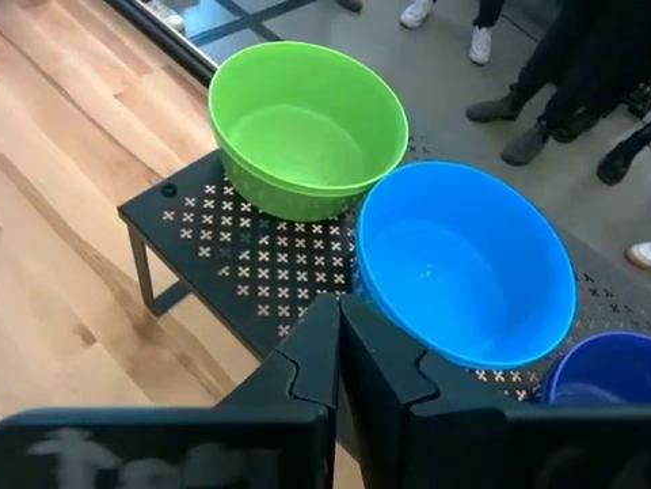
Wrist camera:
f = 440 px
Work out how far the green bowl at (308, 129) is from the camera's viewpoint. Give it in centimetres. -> Depth: 30.9 cm.
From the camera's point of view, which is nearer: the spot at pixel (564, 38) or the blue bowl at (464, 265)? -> The closer one is the blue bowl at (464, 265).
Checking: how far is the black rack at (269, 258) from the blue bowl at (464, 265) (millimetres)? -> About 121 mm, straight-line.
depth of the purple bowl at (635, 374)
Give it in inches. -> 10.3 in from the camera.
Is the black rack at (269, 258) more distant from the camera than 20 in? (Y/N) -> N
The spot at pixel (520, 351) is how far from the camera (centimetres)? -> 22.5 cm or so.
